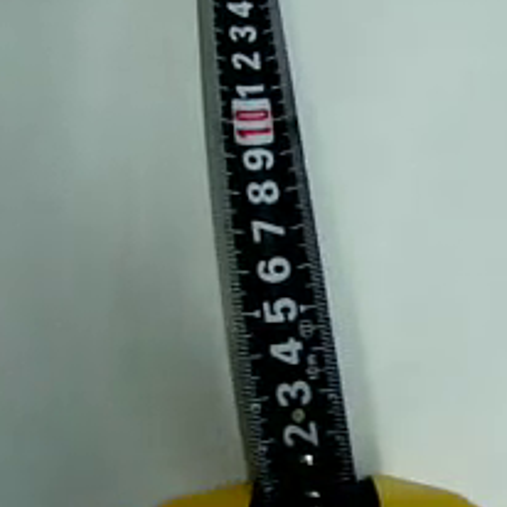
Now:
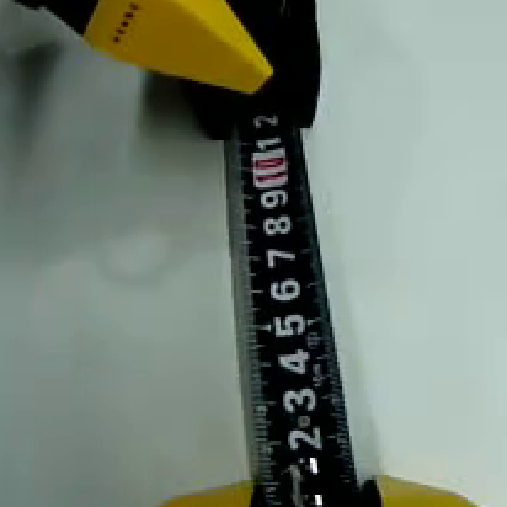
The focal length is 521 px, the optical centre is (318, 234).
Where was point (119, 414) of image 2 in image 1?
[80, 56]
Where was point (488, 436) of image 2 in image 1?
[394, 53]
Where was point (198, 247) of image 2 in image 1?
out of view
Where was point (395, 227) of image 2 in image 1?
out of view
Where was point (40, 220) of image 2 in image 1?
out of view
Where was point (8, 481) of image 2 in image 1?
out of view
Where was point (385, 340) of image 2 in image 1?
out of view
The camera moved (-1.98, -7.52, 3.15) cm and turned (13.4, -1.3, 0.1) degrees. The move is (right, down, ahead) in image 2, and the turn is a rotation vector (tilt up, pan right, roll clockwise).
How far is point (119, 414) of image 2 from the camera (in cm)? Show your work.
Same point in image 1: (80, 56)
Lens distortion: too large to triangulate
Depth by eye: about 13.8 cm
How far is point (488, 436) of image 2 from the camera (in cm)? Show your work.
Same point in image 1: (394, 53)
Lens distortion: too large to triangulate
Depth by eye: about 13.1 cm
